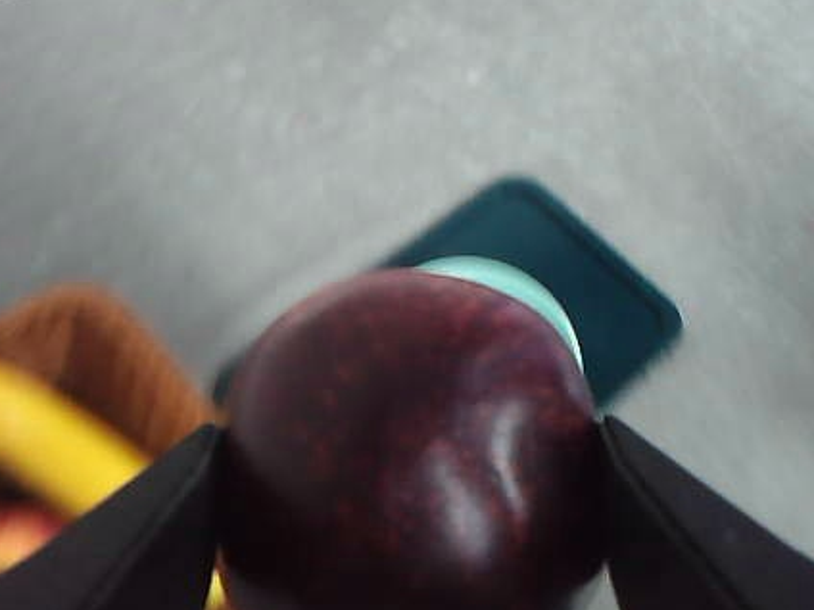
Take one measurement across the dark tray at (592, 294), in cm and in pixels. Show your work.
Physical size: about 16.4 cm
Opposite edges: (448, 215), (659, 356)
Apparent size = sqrt((659 - 448)^2 + (356 - 215)^2) = 254 px
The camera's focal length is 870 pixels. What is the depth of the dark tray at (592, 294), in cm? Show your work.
Depth = focal length * physical size / apparent size = 870 * 16.4 / 254 = 56.2 cm
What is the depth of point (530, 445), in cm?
10.6
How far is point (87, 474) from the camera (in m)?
0.427
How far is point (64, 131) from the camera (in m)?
0.605
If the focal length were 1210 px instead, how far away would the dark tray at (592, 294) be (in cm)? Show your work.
Depth = focal length * physical size / apparent size = 1210 * 16.4 / 254 = 78.1 cm
